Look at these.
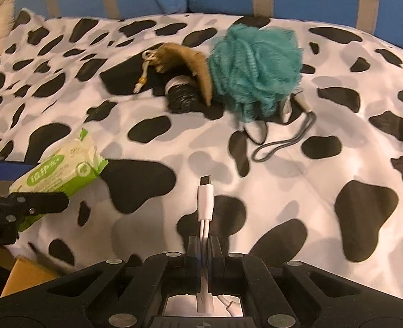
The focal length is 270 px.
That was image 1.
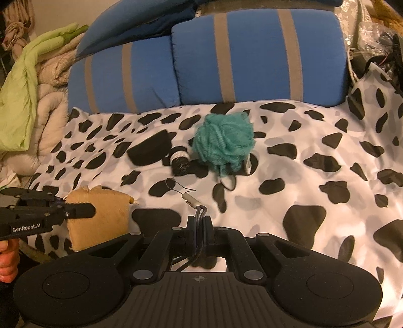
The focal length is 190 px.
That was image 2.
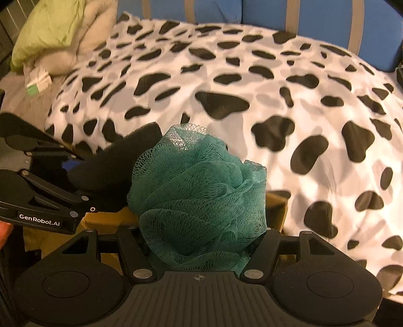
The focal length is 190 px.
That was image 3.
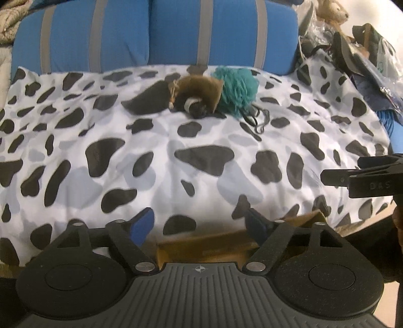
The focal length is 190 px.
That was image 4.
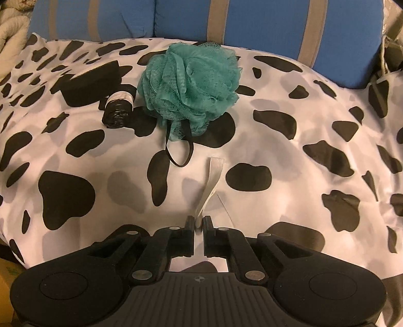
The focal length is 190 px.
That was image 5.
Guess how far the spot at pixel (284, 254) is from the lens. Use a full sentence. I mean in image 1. The camera's distance to the spot at pixel (284, 254) comes out to 23.7 cm.
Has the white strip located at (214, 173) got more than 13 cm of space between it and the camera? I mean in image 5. Yes.
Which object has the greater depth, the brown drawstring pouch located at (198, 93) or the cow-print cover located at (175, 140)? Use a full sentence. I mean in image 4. Out of the brown drawstring pouch located at (198, 93) and the cow-print cover located at (175, 140), the one further from the camera is the brown drawstring pouch.
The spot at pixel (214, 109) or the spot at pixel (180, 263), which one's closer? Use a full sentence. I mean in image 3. Comparing the spot at pixel (180, 263) with the spot at pixel (214, 109), the nearer to the camera is the spot at pixel (180, 263).
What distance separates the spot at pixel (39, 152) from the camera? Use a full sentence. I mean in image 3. The estimated depth of the spot at pixel (39, 152) from the camera is 15.9 cm.
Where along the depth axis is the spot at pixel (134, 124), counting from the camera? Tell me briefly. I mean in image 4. The spot at pixel (134, 124) sits 37.9 cm from the camera.
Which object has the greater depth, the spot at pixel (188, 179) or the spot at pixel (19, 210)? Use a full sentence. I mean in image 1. Of the spot at pixel (188, 179) and the spot at pixel (19, 210), the one farther from the camera is the spot at pixel (188, 179).
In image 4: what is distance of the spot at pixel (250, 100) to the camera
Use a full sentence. The z-distance from the camera to the spot at pixel (250, 100) is 41.7 cm.
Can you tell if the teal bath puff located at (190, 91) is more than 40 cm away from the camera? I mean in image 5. No.
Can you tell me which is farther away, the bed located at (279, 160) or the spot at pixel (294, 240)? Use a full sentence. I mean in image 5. Measured from the camera, the farther of the bed located at (279, 160) and the spot at pixel (294, 240) is the bed located at (279, 160).
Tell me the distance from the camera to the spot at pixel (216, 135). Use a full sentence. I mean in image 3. The spot at pixel (216, 135) lies at roughly 30.1 cm from the camera.
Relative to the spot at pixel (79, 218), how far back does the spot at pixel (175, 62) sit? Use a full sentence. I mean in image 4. The depth offset of the spot at pixel (175, 62) relative to the spot at pixel (79, 218) is 35.1 cm.
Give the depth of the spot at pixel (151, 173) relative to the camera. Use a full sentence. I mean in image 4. The spot at pixel (151, 173) appears at a camera distance of 29.4 cm.
